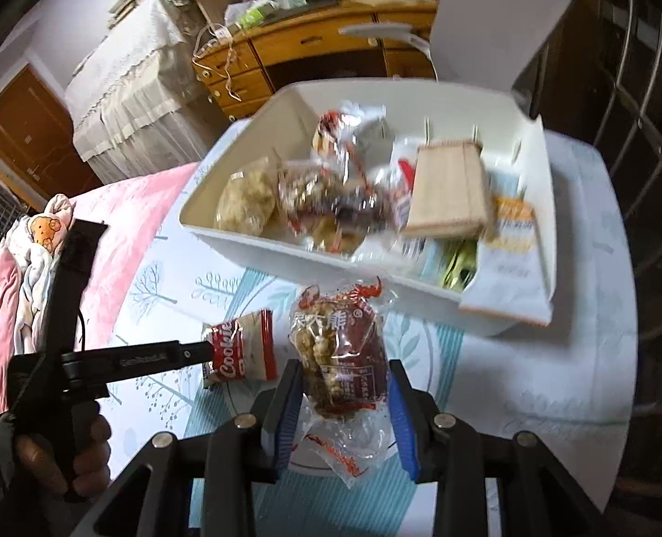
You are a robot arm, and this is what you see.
Input: Tell me the distance between the camera and the spot at (366, 316).
[a] 117 millimetres
[b] 231 millimetres
[c] 59 millimetres
[d] 30 millimetres
Output: a
Input: How far does the wooden dresser @ (297, 54) lie from the point of view of this shot?
[a] 862 millimetres
[b] 396 millimetres
[c] 1876 millimetres
Output: a
Input: How far into the scene is the orange-and-white packet @ (511, 234), counting from the camera?
[a] 41 millimetres
[b] 80 millimetres
[c] 21 millimetres
[d] 156 millimetres
Output: d
Input: Give me the range from the camera to the spot at (422, 258).
[a] 102 millimetres
[b] 211 millimetres
Output: b
Input: Find the distance between the white rectangular bin @ (297, 253) and the camera.
[a] 388 millimetres
[b] 190 millimetres
[c] 792 millimetres
Output: b
Input: what is distance of the spot at (445, 226) to the camera
[a] 949 millimetres
[b] 300 millimetres
[c] 533 millimetres
[d] 168 millimetres
Output: d
Input: Quick one: the spot at (278, 399) nearer the lens than the spot at (291, 147)?
[a] No
[b] Yes
Output: b
Input: Which has the lower depth value, the spot at (369, 509) or the spot at (553, 165)?
[a] the spot at (553, 165)
[b] the spot at (369, 509)
Output: b
